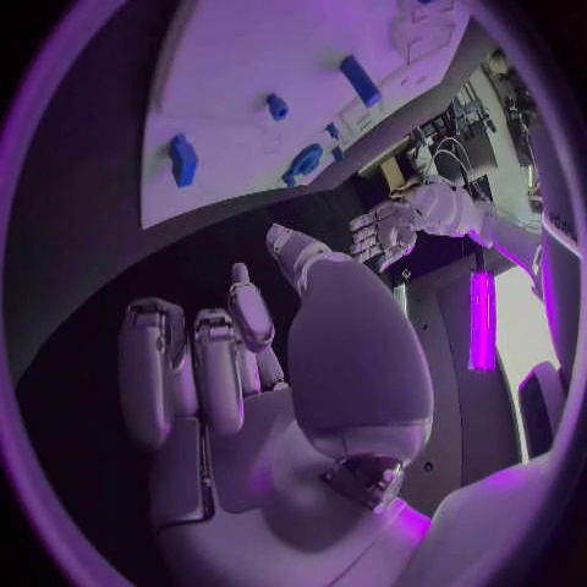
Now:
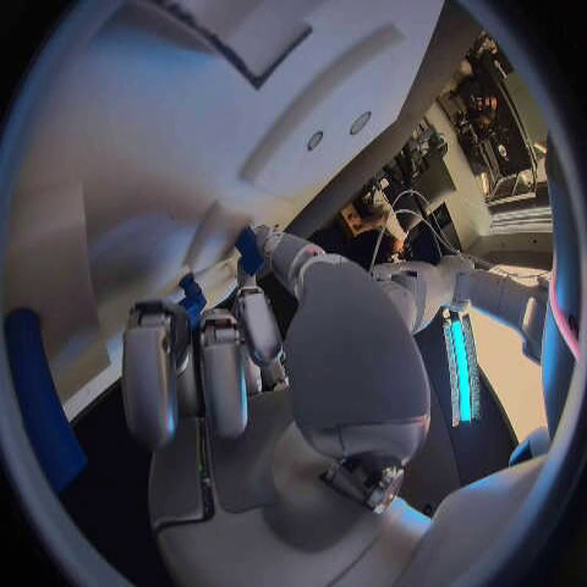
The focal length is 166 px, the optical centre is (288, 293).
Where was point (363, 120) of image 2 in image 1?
[423, 78]
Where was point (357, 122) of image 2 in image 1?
[420, 78]
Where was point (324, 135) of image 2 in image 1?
[407, 80]
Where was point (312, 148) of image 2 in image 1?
[402, 84]
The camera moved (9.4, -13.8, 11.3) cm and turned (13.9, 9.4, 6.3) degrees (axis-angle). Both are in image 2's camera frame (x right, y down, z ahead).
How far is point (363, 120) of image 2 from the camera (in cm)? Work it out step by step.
Same point in image 1: (423, 78)
Lens distortion: too large to triangulate
Depth by eye ~ 9.5 cm
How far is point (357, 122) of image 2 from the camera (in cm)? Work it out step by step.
Same point in image 1: (420, 78)
Lens distortion: too large to triangulate
Depth by eye ~ 9.4 cm
